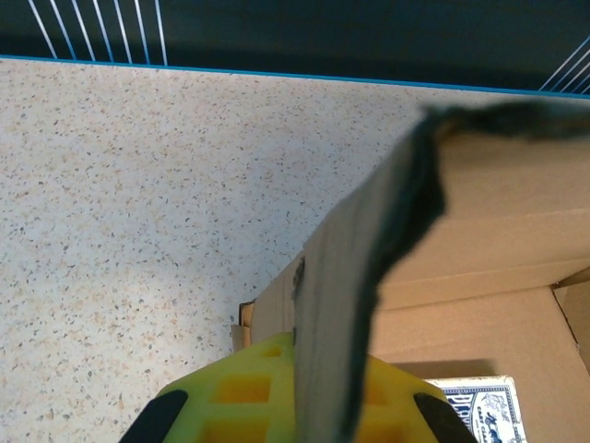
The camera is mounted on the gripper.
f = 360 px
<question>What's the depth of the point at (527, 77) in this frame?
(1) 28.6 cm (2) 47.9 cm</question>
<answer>2</answer>
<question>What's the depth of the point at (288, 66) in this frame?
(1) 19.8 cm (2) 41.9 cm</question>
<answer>2</answer>
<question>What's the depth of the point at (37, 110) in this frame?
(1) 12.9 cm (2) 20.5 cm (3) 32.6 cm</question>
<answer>3</answer>
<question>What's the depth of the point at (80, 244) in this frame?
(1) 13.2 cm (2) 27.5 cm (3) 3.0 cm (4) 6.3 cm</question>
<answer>2</answer>
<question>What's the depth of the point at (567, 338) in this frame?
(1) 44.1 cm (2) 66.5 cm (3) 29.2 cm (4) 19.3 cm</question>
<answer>3</answer>
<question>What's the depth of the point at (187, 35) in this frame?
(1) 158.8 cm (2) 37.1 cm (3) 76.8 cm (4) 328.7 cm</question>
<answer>2</answer>
